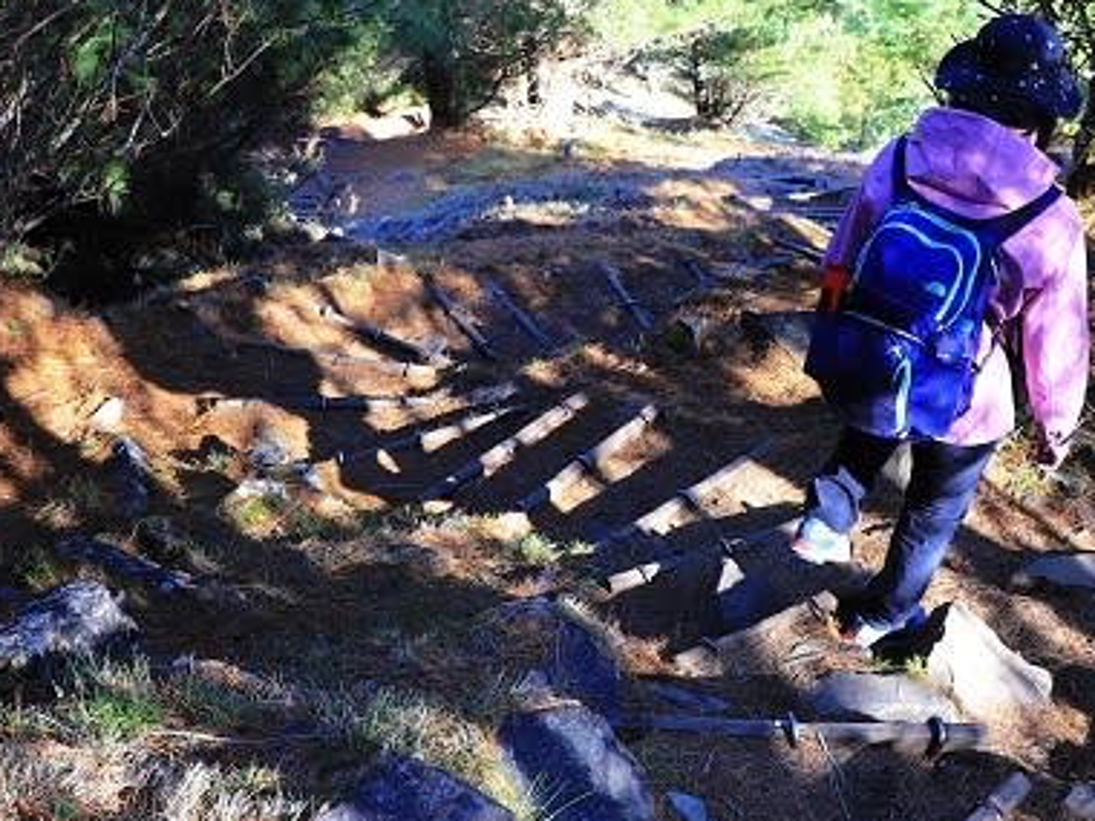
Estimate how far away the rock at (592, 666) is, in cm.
525.8
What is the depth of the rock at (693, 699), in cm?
528.1
